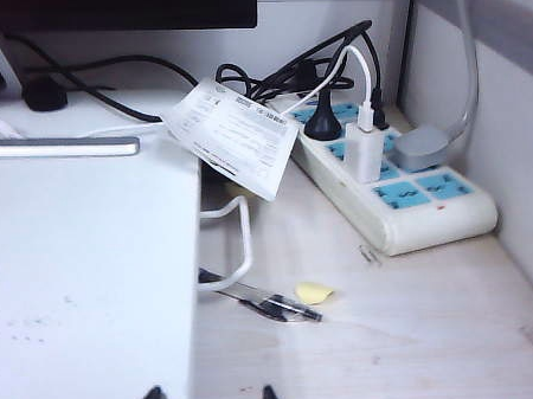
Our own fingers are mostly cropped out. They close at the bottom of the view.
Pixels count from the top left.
How far are the gripper fingertips from the paper tag at x=235, y=140 in inches? Answer: 14.2
How far left or right should I steer the arm to line up with the power strip at x=399, y=181 in inches? Use signs: + is right. Answer: +4.4
Along the gripper's pointing direction, would the power strip at x=399, y=181 lie beyond a 20 in advance? Answer: No.
